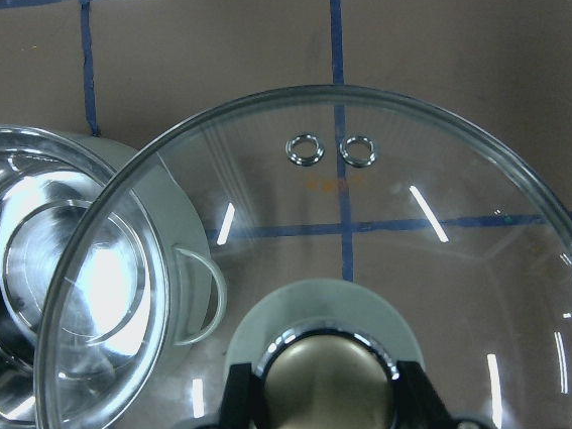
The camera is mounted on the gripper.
measured depth of the spot at pixel (265, 397) - 143 mm
point-to-point distance the spot at pixel (151, 145)–the spot at pixel (210, 220) - 226 mm
depth reading for the spot at pixel (460, 207) - 432 mm
